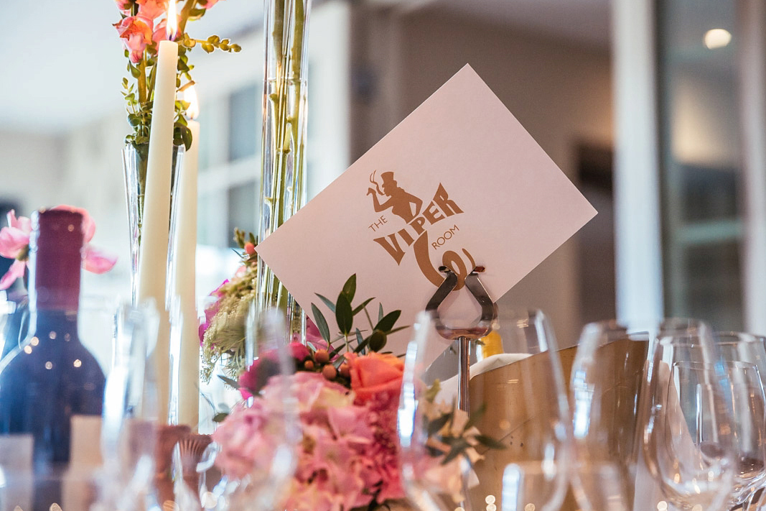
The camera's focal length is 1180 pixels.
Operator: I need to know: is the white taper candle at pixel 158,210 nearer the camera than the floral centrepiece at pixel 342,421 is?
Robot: no
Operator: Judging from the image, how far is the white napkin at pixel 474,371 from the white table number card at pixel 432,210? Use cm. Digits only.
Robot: 11.8
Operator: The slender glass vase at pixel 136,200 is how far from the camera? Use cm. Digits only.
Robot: 77.8
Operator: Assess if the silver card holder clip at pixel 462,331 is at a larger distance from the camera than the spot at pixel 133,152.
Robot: no
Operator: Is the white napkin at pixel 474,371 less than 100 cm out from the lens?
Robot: yes
